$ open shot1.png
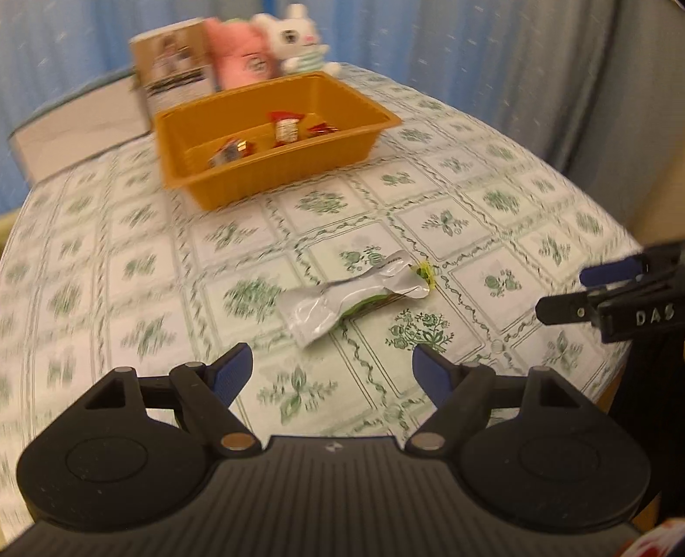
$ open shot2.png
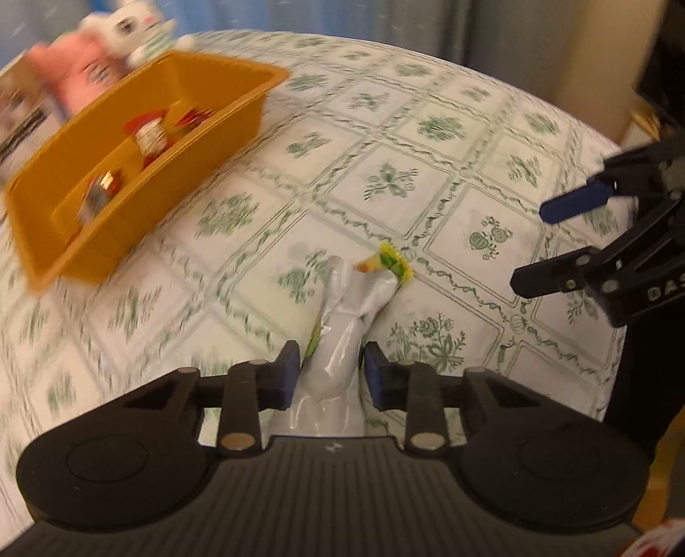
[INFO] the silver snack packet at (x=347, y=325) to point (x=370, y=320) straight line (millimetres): 17
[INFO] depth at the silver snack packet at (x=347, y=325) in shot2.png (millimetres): 159
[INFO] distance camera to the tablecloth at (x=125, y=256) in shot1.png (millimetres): 288
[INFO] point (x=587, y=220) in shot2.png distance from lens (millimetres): 225
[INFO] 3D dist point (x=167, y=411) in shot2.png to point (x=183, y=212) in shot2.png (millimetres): 217
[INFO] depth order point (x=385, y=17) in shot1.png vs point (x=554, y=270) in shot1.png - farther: point (x=385, y=17) in shot1.png
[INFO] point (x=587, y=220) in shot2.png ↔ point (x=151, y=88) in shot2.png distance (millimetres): 489
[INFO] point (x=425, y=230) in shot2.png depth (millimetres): 225
